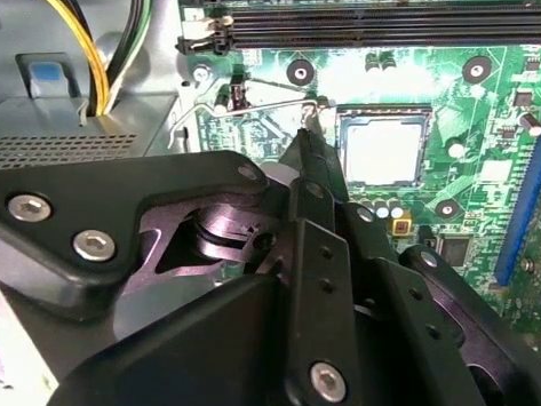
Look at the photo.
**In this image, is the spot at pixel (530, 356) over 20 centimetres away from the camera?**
No.

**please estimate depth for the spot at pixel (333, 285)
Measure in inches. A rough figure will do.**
Approximately 3 inches.

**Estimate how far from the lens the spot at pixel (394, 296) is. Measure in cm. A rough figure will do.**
Approximately 9 centimetres.

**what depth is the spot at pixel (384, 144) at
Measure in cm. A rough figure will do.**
Approximately 21 centimetres.

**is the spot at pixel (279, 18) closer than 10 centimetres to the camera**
No.

